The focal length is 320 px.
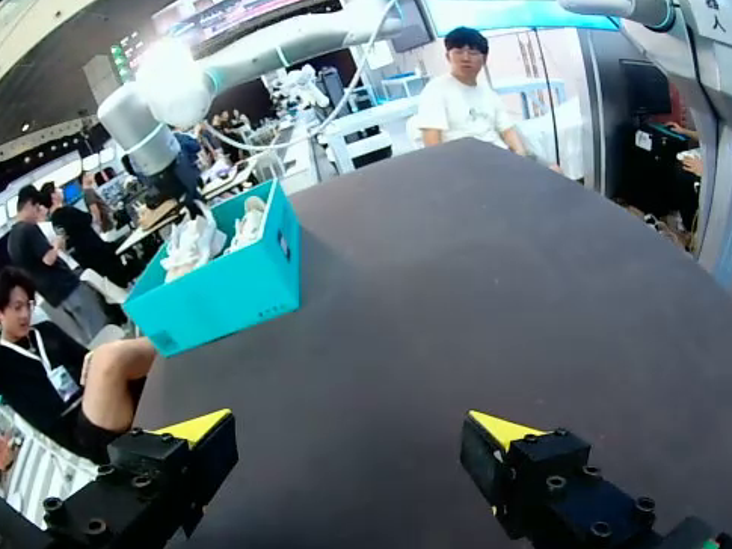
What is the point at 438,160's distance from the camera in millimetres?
898

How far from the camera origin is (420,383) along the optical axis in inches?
13.28

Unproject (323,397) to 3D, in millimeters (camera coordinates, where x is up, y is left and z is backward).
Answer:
(-147, 50, -361)

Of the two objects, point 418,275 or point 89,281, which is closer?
point 418,275

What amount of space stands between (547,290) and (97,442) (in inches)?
47.09

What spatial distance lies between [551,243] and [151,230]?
2.344m

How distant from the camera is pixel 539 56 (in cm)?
250.7

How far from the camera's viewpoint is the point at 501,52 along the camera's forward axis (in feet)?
9.887

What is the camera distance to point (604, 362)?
0.272 meters

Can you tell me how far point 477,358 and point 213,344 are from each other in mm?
430

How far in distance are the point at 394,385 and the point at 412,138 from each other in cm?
149.4

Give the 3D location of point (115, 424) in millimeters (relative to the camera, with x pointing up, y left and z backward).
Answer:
(-431, 736, -645)

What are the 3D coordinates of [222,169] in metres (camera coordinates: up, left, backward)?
(0.818, 1.081, -2.178)

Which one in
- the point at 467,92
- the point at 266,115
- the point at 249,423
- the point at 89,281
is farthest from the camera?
the point at 266,115

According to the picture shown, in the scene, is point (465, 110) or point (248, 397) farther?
point (465, 110)

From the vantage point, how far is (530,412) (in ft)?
0.873

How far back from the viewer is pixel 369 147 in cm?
340.3

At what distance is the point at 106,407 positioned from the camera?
1.989 ft

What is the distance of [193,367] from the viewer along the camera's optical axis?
47.4 centimetres

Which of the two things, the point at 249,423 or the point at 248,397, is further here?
the point at 248,397

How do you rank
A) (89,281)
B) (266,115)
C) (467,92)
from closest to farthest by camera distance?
(467,92) → (89,281) → (266,115)

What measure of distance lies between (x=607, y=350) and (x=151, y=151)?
77.6 cm

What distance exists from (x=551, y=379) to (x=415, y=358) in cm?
16.2
